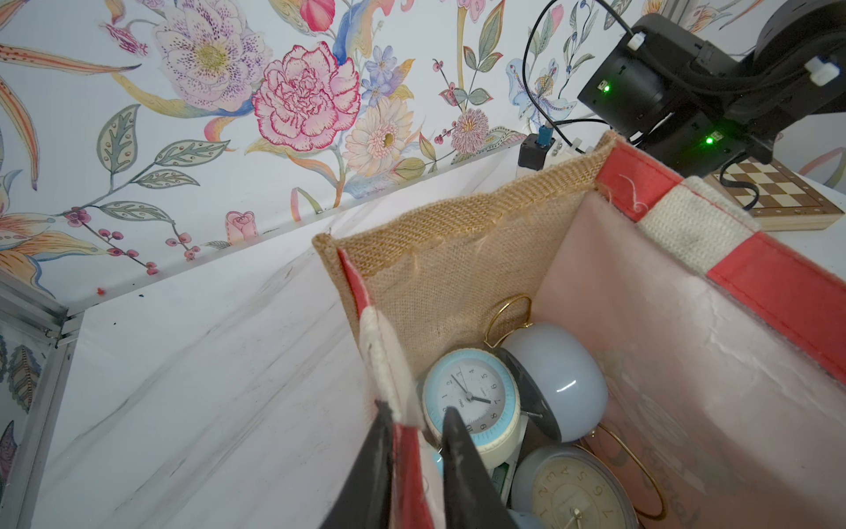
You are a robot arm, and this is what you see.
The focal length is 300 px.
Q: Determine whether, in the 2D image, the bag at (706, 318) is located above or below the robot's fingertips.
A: above
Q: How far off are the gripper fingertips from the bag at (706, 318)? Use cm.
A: 15.8 cm
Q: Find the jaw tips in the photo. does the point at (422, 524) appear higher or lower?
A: lower
